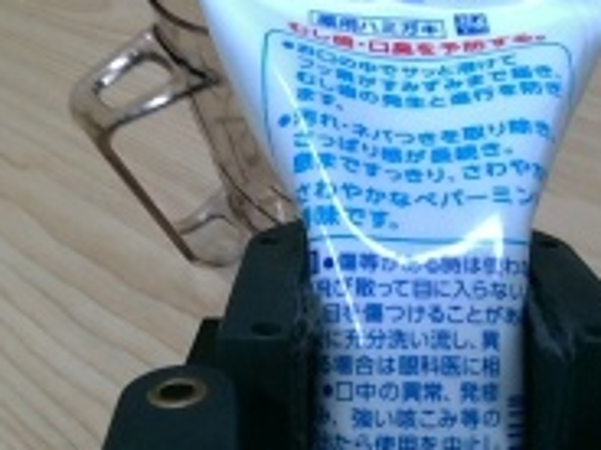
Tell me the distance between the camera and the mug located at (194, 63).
The camera is 18.5cm from the mug located at (194, 63).

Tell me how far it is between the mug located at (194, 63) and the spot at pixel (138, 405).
Close to 13.0cm.

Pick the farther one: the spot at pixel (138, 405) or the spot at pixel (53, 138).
It's the spot at pixel (53, 138).

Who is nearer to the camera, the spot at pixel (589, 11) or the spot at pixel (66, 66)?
The spot at pixel (589, 11) is closest.

